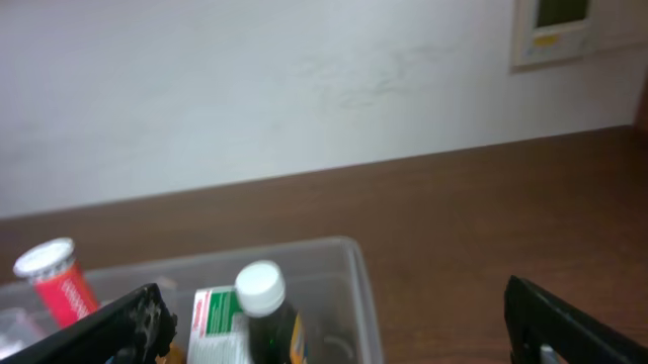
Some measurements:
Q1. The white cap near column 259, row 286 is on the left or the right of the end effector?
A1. left

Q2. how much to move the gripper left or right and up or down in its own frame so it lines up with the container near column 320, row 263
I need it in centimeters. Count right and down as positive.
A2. (-0.1, 10.8)

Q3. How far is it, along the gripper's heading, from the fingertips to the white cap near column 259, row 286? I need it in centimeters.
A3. 9.1

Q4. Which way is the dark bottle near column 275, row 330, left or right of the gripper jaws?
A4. left

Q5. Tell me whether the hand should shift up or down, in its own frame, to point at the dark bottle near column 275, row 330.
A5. down

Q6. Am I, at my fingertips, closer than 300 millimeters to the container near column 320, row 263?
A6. yep

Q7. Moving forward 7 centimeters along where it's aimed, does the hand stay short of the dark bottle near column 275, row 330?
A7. yep

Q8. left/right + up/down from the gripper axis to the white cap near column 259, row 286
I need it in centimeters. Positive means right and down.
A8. (-4.0, 7.8)

